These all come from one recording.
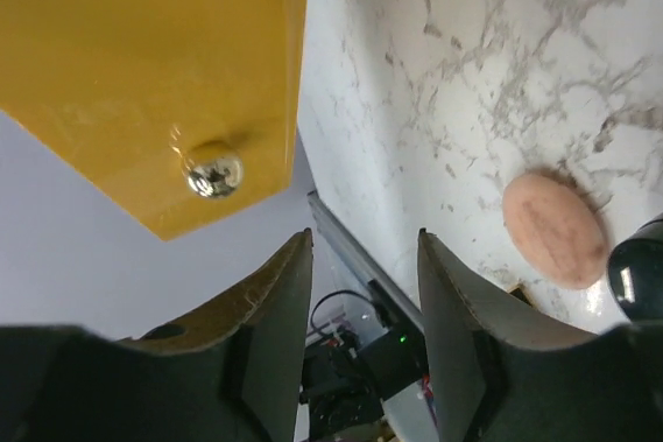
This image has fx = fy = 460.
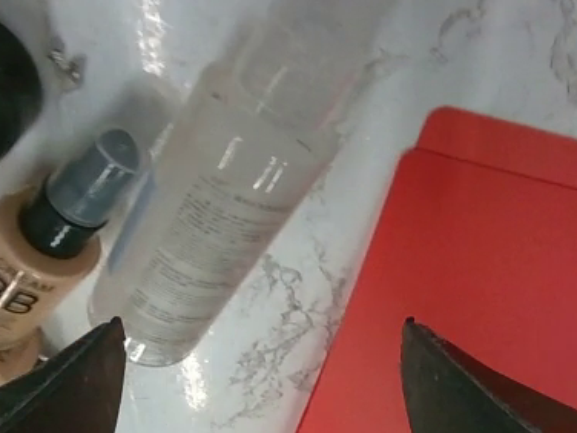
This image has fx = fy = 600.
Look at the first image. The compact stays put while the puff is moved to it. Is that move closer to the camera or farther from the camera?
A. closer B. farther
A
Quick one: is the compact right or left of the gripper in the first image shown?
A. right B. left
A
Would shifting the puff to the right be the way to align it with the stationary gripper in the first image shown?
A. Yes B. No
B
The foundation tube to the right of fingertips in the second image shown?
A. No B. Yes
A
